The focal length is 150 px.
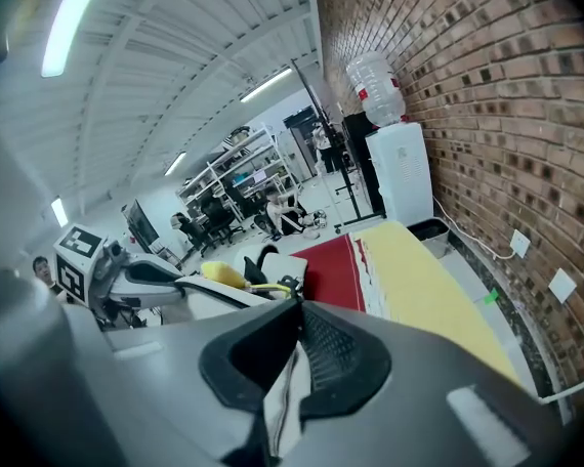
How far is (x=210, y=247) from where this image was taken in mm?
3785

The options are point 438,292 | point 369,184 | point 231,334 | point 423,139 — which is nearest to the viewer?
point 231,334

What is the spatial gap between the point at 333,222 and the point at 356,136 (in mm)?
1021

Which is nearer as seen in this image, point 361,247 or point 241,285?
point 241,285

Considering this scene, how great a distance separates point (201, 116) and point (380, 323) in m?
4.287

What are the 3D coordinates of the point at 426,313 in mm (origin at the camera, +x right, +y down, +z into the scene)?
(145, 91, 125)

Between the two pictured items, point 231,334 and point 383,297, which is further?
point 383,297

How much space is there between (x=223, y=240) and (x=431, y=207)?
147.38 inches

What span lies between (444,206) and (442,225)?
0.538 ft

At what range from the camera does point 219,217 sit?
3.349 meters

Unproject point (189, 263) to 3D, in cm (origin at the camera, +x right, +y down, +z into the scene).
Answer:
(-265.0, 79.9, 360.2)

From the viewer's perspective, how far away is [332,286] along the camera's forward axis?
21.9 cm

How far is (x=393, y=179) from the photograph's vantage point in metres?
0.758

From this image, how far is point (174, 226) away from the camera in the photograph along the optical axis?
3085 millimetres

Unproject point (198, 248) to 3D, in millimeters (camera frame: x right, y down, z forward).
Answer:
(-2716, 452, 4152)

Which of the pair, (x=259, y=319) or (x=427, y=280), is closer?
(x=259, y=319)

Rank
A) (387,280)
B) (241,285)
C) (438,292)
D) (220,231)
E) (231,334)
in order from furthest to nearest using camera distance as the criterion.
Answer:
1. (220,231)
2. (241,285)
3. (387,280)
4. (438,292)
5. (231,334)

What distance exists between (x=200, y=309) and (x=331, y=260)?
0.209m

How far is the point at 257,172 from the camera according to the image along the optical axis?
348.1cm

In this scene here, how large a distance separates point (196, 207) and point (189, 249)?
1.362 m

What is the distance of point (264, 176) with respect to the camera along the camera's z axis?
3.465 metres

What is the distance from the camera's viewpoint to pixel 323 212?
2.063m

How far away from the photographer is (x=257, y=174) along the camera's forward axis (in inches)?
137.30
